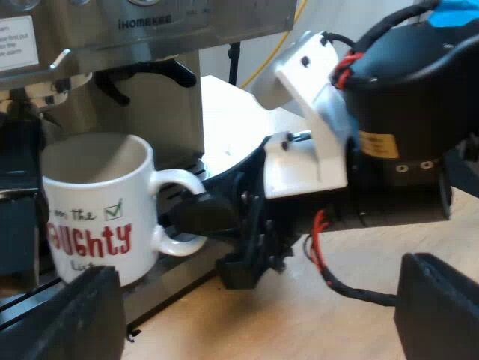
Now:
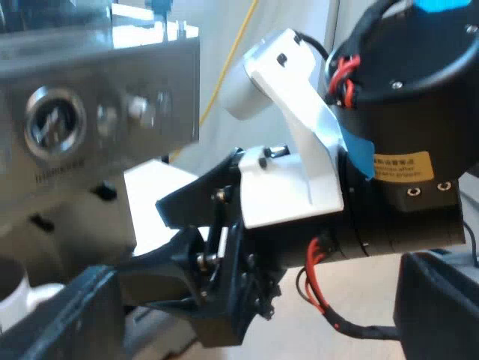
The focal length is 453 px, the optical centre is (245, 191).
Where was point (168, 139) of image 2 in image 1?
[261, 18]
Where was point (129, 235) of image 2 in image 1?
[198, 142]
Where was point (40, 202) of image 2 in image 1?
[121, 56]
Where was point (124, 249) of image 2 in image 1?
[191, 155]
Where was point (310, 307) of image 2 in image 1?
[381, 243]
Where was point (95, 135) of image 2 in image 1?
out of view
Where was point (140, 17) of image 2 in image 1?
out of view
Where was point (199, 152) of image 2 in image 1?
hidden
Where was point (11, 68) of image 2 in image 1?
out of view
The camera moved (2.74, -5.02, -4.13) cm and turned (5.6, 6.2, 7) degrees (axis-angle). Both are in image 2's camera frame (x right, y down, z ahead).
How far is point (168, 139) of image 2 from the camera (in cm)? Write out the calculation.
In image 1: (261, 18)
Lens distortion: small
With the camera's turn undone = (261, 18) rotated by (-5.6, -6.2, -7) degrees = (194, 69)
Parallax in y = 69 - 139 = -70 px
Pixels from centre = 69 - 191 = -122 px
Depth = (focal length · move down - pixels from centre · move ahead) / parallax = (453 · (-5.02) - (-122) · (-4.13)) / (-70) = (-2274.06 - 503.86) / (-70) = -2777.92 / (-70) = 39.7 cm
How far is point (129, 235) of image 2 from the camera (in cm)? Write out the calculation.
In image 1: (198, 142)
Lens distortion: small
With the camera's turn undone = (198, 142) rotated by (-5.6, -6.2, -7) degrees = (145, 195)
Parallax in y = 195 - 235 = -40 px
Pixels from centre = 195 - 191 = 4 px
Depth = (focal length · move down - pixels from centre · move ahead) / parallax = (453 · (-5.02) - 4 · (-4.13)) / (-40) = (-2274.06 - (-16.52)) / (-40) = -2257.54 / (-40) = 56.4 cm
